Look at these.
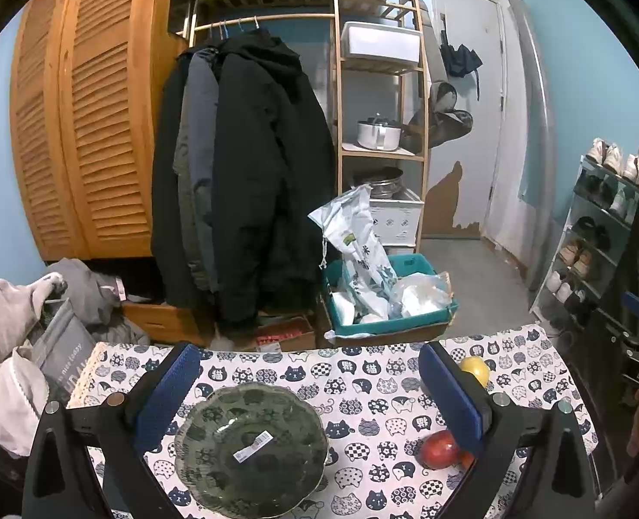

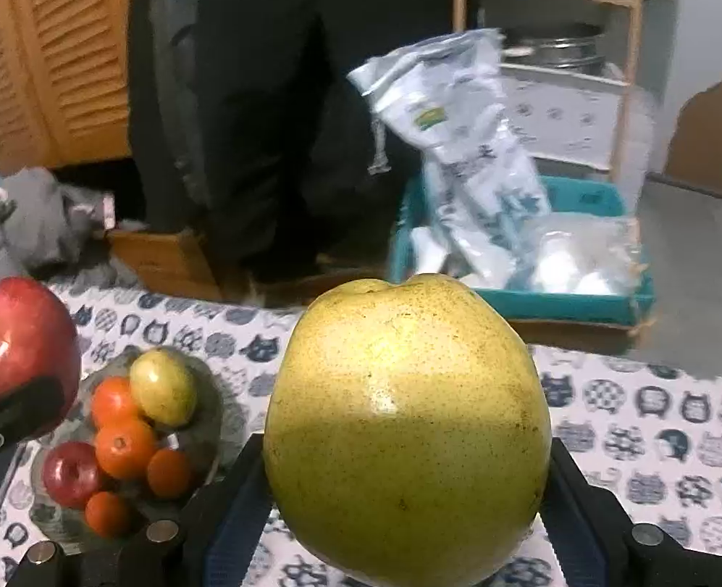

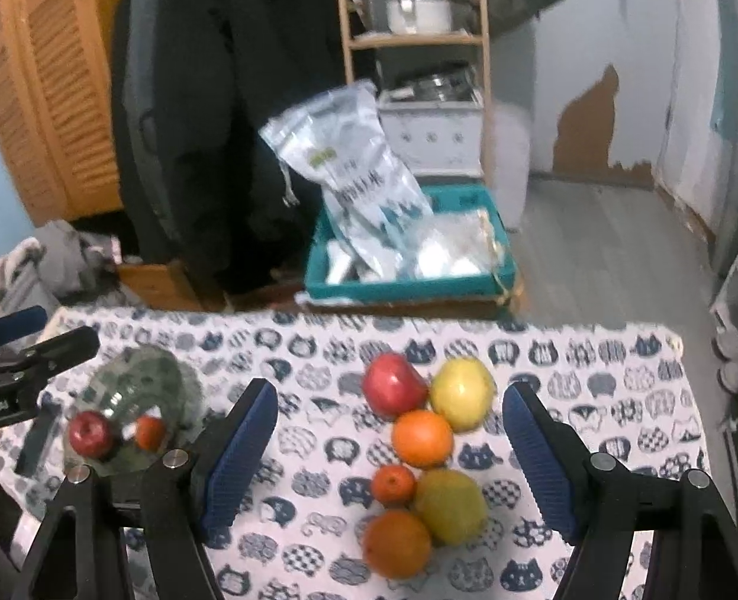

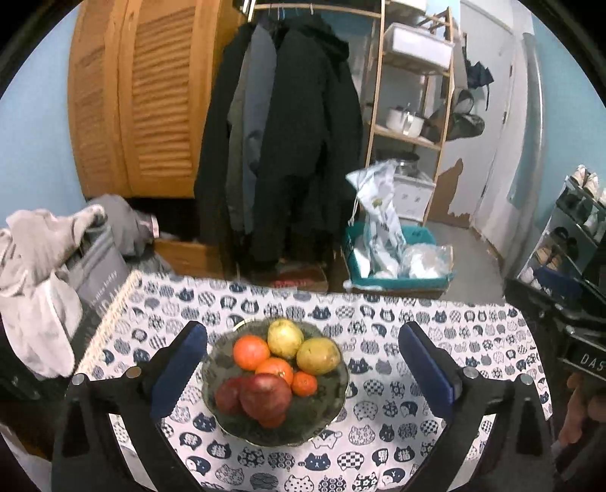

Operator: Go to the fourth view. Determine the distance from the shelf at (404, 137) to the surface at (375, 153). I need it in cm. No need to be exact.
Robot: 22 cm.
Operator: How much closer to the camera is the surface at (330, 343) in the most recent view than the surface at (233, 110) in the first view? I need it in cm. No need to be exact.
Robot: 16 cm.
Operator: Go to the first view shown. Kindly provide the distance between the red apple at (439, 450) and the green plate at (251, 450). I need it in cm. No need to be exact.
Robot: 30 cm.
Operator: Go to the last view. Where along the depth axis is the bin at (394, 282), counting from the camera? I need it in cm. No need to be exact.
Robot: 62 cm.
